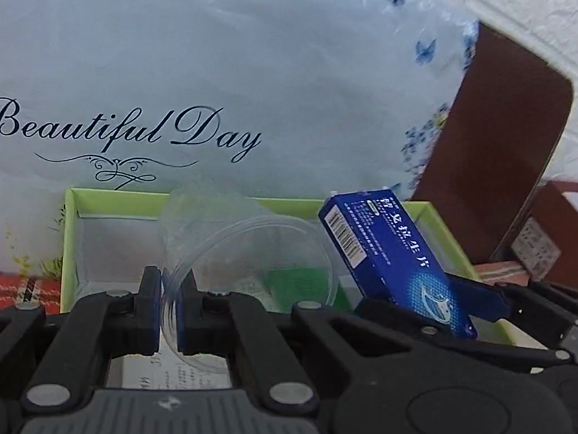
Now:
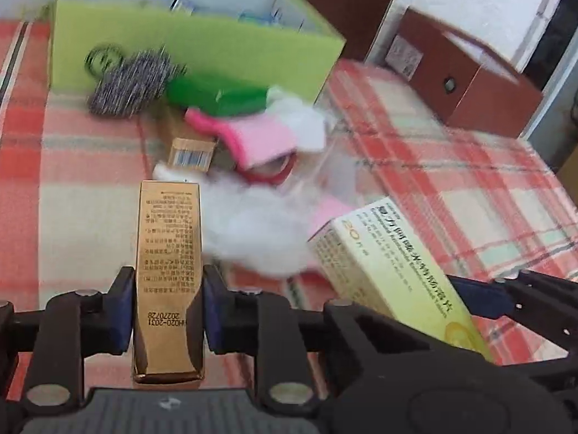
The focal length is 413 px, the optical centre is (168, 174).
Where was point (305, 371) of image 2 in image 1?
on the gripper
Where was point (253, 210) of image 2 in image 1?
out of view
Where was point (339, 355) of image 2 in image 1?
on the gripper
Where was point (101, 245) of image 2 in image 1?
out of view
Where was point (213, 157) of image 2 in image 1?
out of view
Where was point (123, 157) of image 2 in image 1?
out of view
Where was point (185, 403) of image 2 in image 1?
on the gripper
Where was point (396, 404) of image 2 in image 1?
on the gripper
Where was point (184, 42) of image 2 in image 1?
out of view
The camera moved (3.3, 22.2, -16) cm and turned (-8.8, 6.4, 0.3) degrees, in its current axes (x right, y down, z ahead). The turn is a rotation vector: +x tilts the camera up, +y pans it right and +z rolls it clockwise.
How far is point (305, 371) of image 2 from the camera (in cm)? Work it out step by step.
Same point in image 1: it moves with the camera, so can't triangulate
Estimated depth ≈ 6.6 cm
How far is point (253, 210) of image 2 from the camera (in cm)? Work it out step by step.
Same point in image 1: out of view, so can't triangulate
Estimated depth ≈ 29.1 cm
